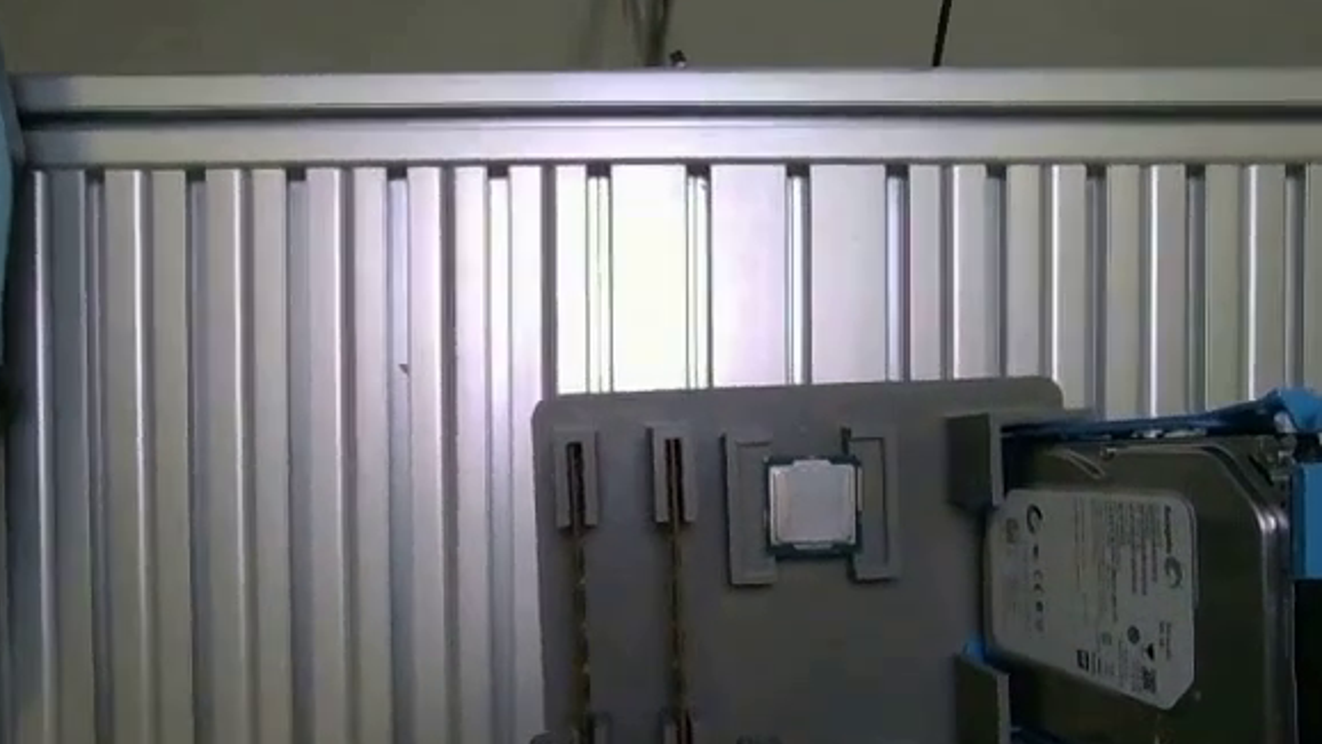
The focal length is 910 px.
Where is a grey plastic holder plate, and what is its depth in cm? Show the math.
Pixel: (822, 655)
Endpoints: (544, 644), (976, 627)
Size in the image = √((976 - 544)² + (644 - 627)²) = 432 px
Actual size ≈ 16.7 cm
Distance = focal length · actual size / size in the image = 910 · 16.7 / 432 = 35.2 cm
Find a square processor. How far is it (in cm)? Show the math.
Pixel: (810, 491)
Endpoints: (813, 458), (813, 555)
Size in the image = 555 - 458 = 97 px
Actual size ≈ 3.6 cm
Distance = focal length · actual size / size in the image = 910 · 3.6 / 97 = 33.8 cm
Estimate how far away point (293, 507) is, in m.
0.356
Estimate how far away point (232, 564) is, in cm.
35.5
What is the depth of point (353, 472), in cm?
35.5
